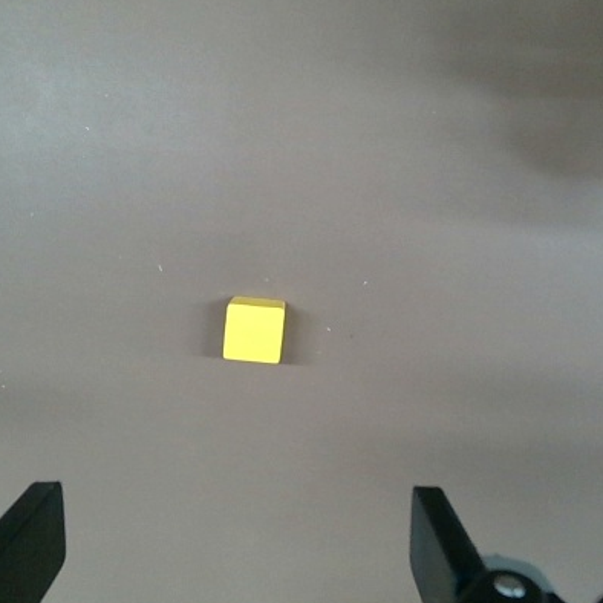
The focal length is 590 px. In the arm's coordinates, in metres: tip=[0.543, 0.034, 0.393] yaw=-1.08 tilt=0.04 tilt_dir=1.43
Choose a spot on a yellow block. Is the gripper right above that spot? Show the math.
Yellow block: pixel (256, 320)
Going straight down, the gripper lands at: (279, 318)
Gap right in the picture ≈ -0.020 m
Gap up in the picture ≈ -0.002 m
Picture right, in the arm's axes = (cos(yaw), sin(yaw)) = (cos(-1.08), sin(-1.08)) = (0.471, -0.882)
Picture up, in the arm's axes = (-sin(yaw), cos(yaw)) = (0.882, 0.471)
Move = gap right × picture right + gap up × picture up = -0.020 × (0.471, -0.882) + (-0.002) × (0.882, 0.471) = (-0.011, 0.017) m
Target = tip + move = (0.543, 0.034) + (-0.011, 0.017) = (0.532, 0.051) m
Distance to move = √((-0.011)² + 0.017²) = 0.02025 m
Lined up (within 0.02 m)? 0.02025 ≥ 0.02, so no
